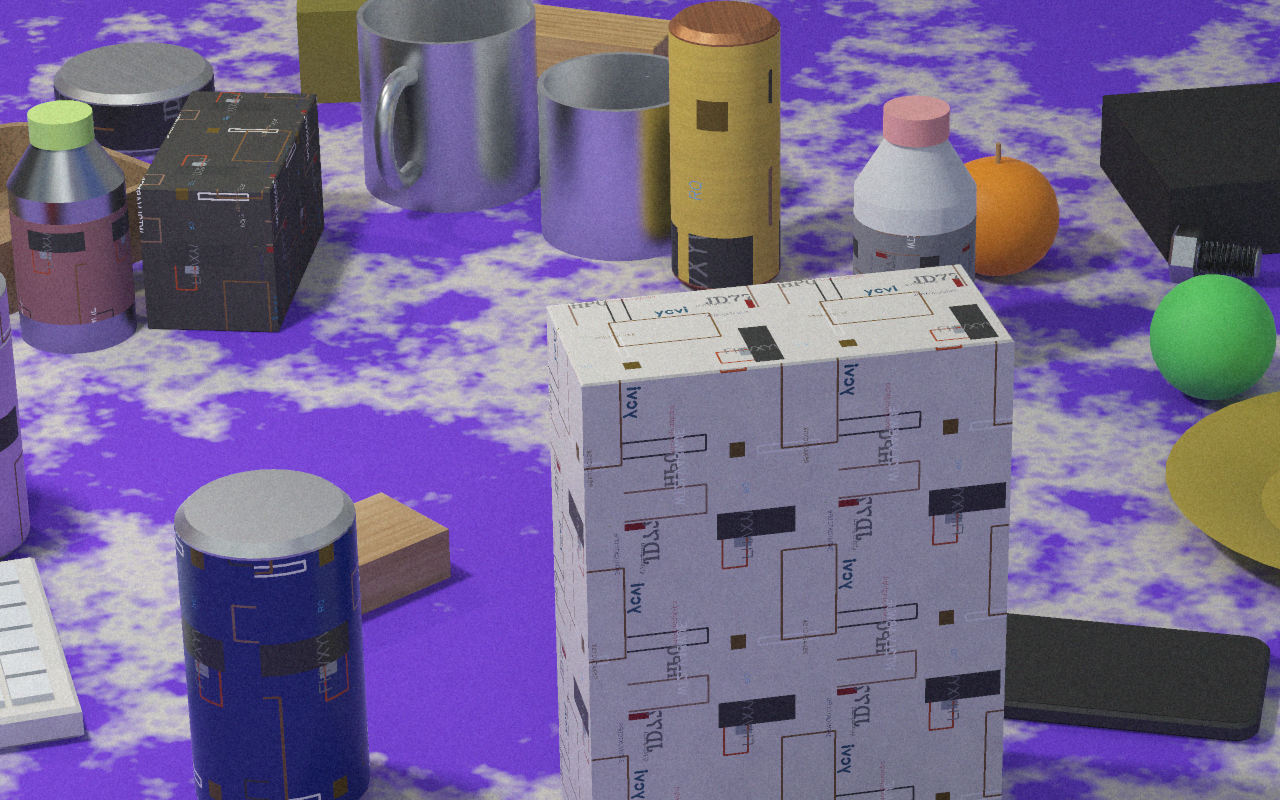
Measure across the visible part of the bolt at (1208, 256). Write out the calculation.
True size ≈ 4.3 cm
Edges: (1170, 252), (1260, 263)
Size in the image = sqrt((1260 - 1170)^2 + (263 - 252)^2) = 91 px
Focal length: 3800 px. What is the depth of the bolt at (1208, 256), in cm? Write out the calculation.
Distance from the camera = focal length * true size / size in the image = 3800 * 4.3 / 91 = 179.6 cm
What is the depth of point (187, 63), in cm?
202.9
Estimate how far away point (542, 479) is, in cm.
166.4
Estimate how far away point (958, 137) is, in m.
2.010
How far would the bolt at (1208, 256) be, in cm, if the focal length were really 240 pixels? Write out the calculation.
Distance from the camera = focal length * true size / size in the image = 240 * 4.3 / 91 = 11.3 cm
